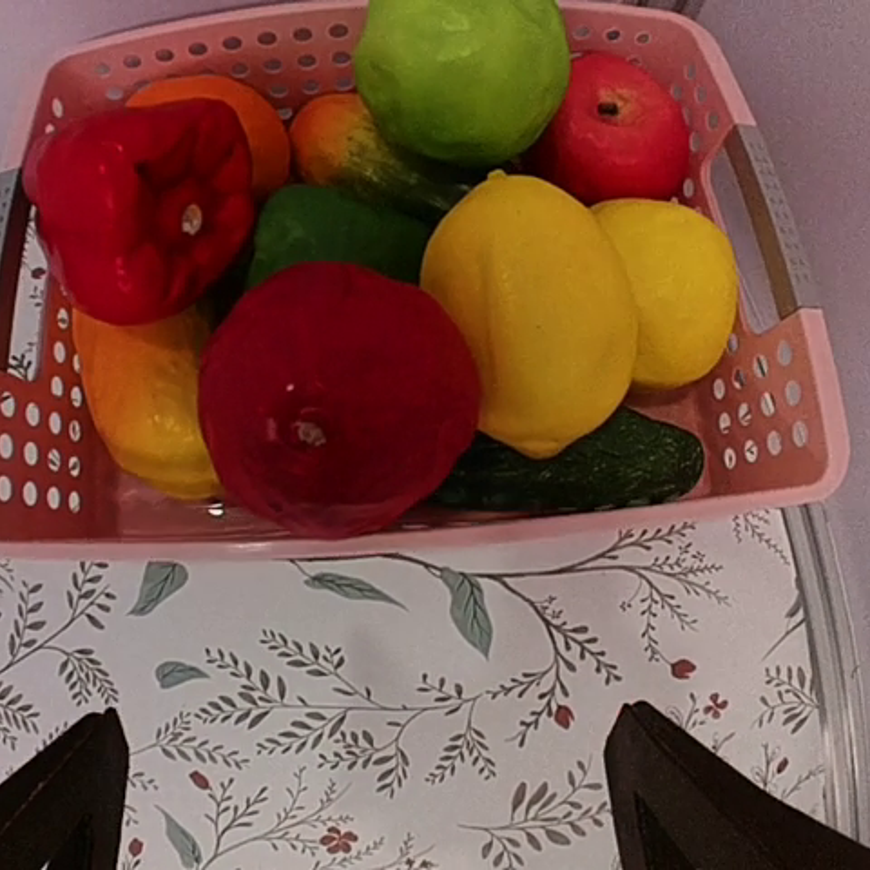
[request] Estimate depth: the red fruit near <341, 381>. A rough figure will do.
[reply] roughly 13cm
[request] Under 5.9cm from my fingertips to the yellow fruit near <522, 267>?
[reply] nope
[request] Are the gripper and the red fruit near <341, 381> aligned to within 2.4cm?
[reply] nope
